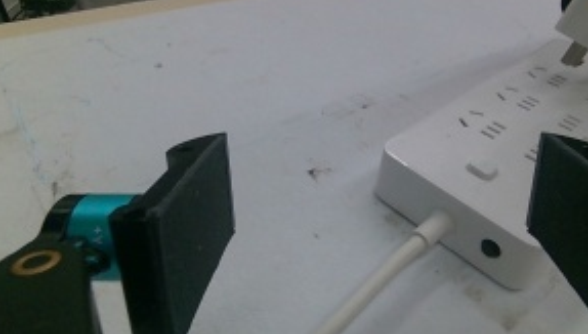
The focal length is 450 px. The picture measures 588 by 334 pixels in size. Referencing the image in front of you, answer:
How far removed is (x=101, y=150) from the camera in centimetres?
25.4

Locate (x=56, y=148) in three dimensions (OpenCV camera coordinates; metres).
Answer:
(-0.128, -0.010, 0.255)

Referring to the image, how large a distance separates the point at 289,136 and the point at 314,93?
52 mm

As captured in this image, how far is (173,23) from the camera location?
1.257 feet

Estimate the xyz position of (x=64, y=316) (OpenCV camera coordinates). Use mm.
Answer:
(-27, 18, 57)

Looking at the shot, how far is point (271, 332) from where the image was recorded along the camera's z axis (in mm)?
173

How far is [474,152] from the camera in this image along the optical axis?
0.210 meters

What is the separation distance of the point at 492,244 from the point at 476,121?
77 millimetres

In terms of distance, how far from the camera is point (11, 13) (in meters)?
1.842

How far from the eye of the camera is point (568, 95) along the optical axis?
25.4 centimetres

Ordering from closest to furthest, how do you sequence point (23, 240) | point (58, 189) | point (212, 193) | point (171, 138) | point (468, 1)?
1. point (212, 193)
2. point (23, 240)
3. point (58, 189)
4. point (171, 138)
5. point (468, 1)

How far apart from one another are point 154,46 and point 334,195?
0.678 ft

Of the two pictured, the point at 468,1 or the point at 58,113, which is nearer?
the point at 58,113

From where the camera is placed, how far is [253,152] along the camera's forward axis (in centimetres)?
25.5

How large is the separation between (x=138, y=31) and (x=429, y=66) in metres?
0.234

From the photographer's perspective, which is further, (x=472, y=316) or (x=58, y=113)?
(x=58, y=113)

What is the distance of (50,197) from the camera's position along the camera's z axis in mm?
226

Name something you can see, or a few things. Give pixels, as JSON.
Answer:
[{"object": "power strip", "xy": [533, 162]}, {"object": "white cord", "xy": [343, 322]}]
